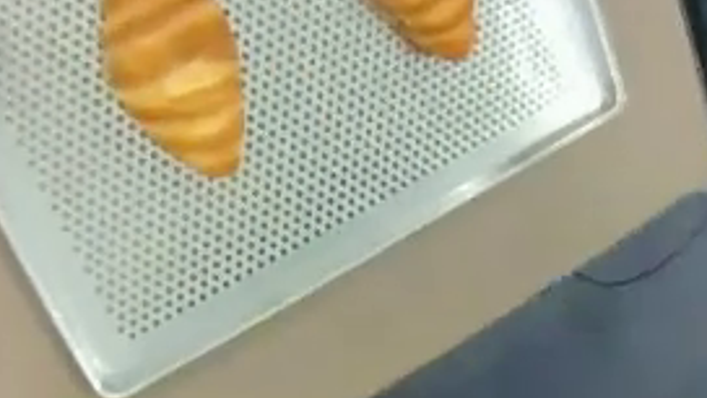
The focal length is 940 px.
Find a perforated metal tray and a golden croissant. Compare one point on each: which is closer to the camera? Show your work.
Perforated metal tray: at (152, 261), depth ≈ 54.2 cm
Golden croissant: at (167, 40), depth ≈ 47.9 cm
Depths: 47.9 < 54.2
Closer to the camera: golden croissant
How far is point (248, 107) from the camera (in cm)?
55.2
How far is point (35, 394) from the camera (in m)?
0.53
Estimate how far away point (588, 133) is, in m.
0.66
